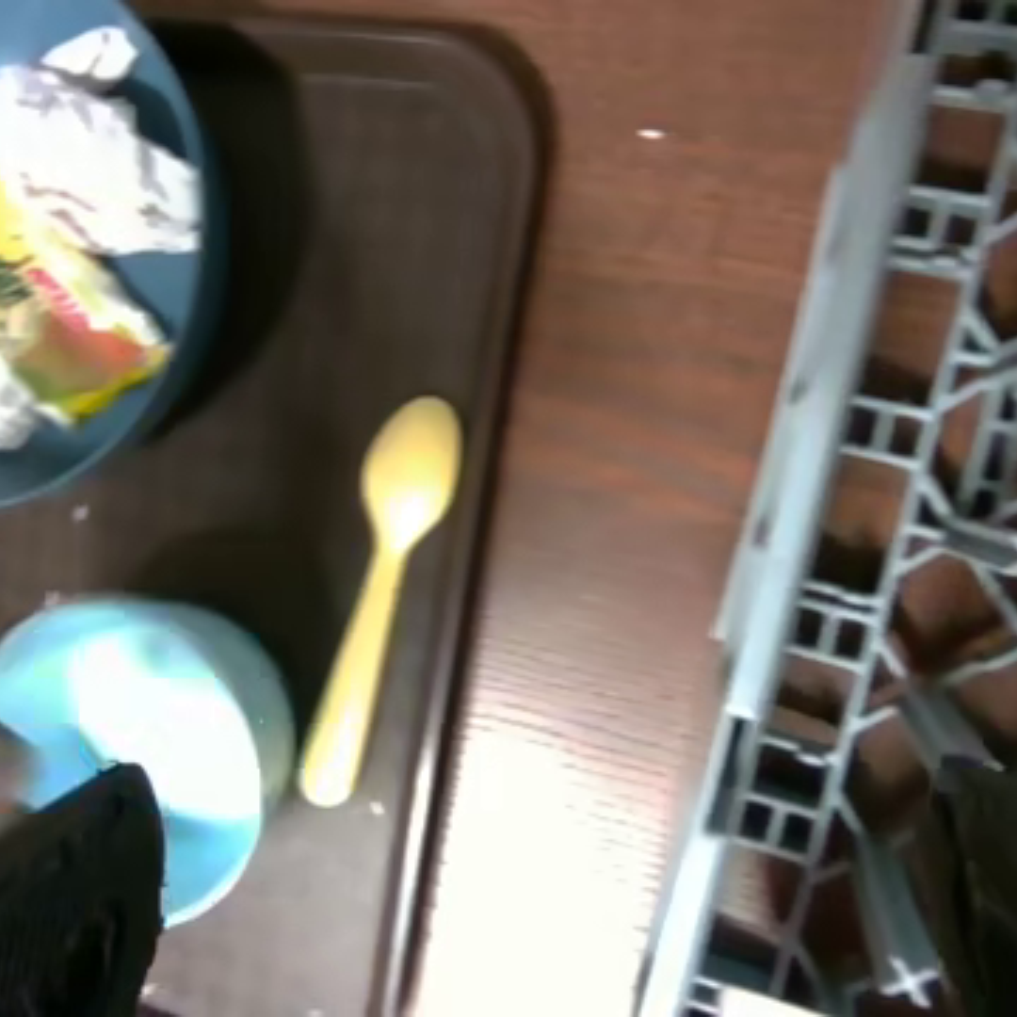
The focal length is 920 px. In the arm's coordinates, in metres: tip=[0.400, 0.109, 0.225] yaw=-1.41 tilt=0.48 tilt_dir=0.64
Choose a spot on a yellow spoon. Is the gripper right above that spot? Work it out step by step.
Yellow spoon: at (385, 577)
Going straight down, the gripper lands at: (682, 598)
Gap right in the picture ≈ -0.109 m
Gap up in the picture ≈ 0.005 m
Picture right, in the arm's axes = (cos(yaw), sin(yaw)) = (cos(-1.41), sin(-1.41)) = (0.160, -0.987)
Picture up, in the arm's axes = (-sin(yaw), cos(yaw)) = (0.987, 0.160)
Move = gap right · picture right + gap up · picture up = -0.109 · (0.160, -0.987) + 0.005 · (0.987, 0.160) = (-0.013, 0.108) m
Goal = tip + move = (0.400, 0.109) + (-0.013, 0.108) = (0.387, 0.217) m
Length of the move = √((-0.013)² + 0.108²) = 0.109 m
Lined up (within 0.02 m)? 0.109 ≥ 0.02, so no
